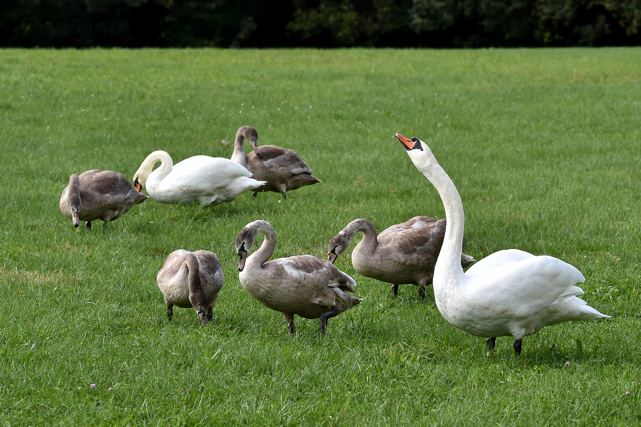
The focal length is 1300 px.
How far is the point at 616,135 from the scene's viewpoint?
1070 inches

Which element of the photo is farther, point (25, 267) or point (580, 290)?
point (25, 267)

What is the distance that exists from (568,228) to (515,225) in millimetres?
685

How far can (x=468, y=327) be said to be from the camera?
29.9 feet

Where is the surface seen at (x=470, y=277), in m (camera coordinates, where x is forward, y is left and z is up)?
(9.03, -1.05, -0.44)

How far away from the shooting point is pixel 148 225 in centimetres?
1652

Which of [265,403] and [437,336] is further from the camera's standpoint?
[437,336]

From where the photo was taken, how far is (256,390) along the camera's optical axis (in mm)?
8469

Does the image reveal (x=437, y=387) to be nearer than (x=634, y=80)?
Yes

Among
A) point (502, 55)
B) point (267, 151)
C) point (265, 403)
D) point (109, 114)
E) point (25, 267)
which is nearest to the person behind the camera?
point (265, 403)

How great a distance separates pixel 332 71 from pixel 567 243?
1123 inches

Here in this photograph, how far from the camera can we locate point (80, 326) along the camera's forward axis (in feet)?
34.2

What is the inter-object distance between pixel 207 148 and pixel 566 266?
16.5m

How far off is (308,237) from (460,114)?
649 inches

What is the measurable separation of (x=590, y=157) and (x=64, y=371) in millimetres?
16597

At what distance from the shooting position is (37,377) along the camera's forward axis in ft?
28.0

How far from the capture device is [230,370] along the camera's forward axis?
8922mm

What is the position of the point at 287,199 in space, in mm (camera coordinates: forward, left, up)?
(19703, 496, 219)

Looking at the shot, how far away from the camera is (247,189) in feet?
57.8

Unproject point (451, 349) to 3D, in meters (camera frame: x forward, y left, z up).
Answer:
(9.98, -1.01, -1.05)

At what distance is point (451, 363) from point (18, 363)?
3.08m

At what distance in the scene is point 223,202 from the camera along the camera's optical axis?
61.1 ft

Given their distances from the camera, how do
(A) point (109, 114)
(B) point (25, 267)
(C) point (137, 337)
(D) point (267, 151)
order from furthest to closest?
(A) point (109, 114) > (D) point (267, 151) > (B) point (25, 267) > (C) point (137, 337)
